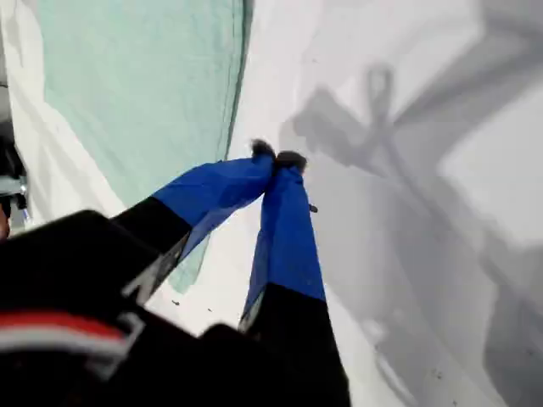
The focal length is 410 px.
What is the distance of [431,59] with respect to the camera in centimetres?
12.6

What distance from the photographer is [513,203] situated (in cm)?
12.4

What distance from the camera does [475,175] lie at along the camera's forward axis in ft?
0.421

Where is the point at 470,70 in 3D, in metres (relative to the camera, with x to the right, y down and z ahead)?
(0.057, -0.038, 0.120)

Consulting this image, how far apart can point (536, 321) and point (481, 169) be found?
50 millimetres

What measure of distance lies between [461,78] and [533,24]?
2.1 cm

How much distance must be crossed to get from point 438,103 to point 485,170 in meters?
0.025

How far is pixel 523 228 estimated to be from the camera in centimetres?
12.4

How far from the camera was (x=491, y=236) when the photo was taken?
13.1 centimetres

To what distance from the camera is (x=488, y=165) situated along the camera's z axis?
0.410 feet

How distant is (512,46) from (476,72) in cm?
1.1

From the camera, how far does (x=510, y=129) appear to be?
11.7 cm

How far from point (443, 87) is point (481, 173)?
0.093 feet

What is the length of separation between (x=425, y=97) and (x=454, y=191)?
1.23 inches

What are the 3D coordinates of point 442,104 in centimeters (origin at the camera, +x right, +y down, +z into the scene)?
(5.3, -3.0, 12.8)

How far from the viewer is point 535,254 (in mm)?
123

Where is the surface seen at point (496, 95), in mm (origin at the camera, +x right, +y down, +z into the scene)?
(63, -30, 117)

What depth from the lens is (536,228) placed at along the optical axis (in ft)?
0.399
